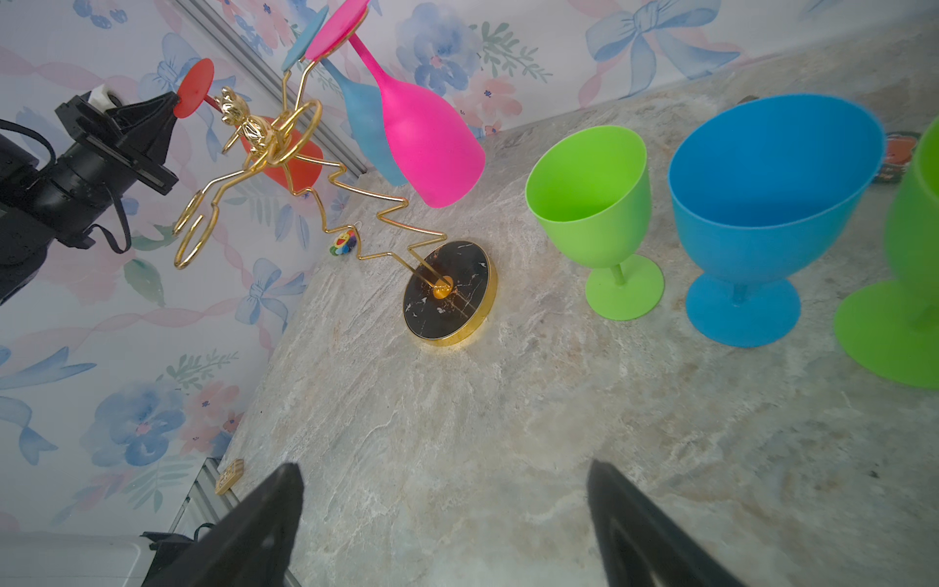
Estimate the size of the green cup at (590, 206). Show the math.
True size ≈ 18.3 cm
Edges: (580, 132), (605, 317)
Size in the image = √((605 − 580)² + (317 − 132)²) = 187 px
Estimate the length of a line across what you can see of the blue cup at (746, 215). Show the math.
True size ≈ 17.9 cm
Edges: (691, 321), (812, 94)
Size in the image = √((812 − 691)² + (321 − 94)²) = 257 px
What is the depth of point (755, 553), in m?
0.23
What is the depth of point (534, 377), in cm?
36.7
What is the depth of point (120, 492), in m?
0.59
